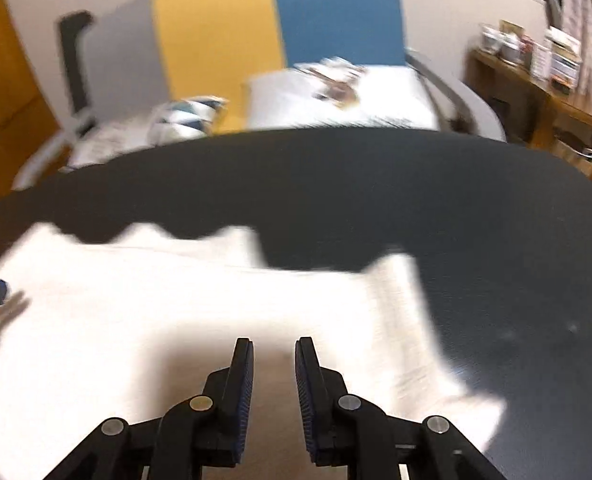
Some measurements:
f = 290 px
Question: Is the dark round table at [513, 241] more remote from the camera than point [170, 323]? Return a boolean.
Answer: True

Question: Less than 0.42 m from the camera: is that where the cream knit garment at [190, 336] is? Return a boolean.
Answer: True

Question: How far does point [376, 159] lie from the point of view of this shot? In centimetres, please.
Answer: 31.4 cm

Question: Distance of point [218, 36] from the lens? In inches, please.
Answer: 29.6 in

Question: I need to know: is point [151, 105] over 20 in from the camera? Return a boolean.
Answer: True

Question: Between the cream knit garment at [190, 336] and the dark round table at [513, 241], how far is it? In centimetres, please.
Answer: 28.3 cm

